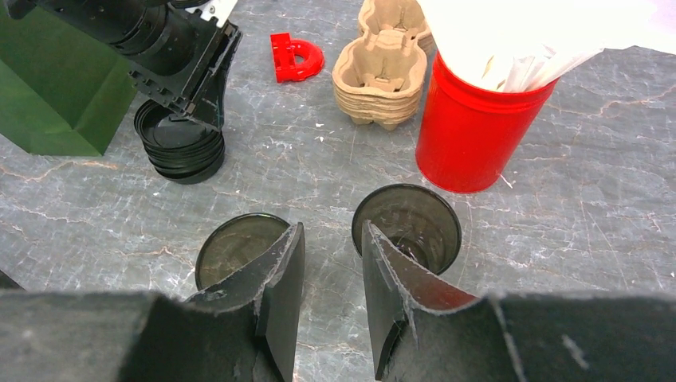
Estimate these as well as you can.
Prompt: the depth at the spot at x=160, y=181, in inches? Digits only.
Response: 17.4

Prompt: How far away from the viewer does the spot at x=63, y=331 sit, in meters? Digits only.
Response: 0.031

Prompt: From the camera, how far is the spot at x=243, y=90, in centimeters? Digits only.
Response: 52.1

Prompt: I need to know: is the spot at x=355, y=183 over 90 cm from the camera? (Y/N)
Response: N

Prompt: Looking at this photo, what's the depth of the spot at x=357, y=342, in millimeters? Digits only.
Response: 328

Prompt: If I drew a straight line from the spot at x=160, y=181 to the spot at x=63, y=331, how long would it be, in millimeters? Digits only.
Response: 459

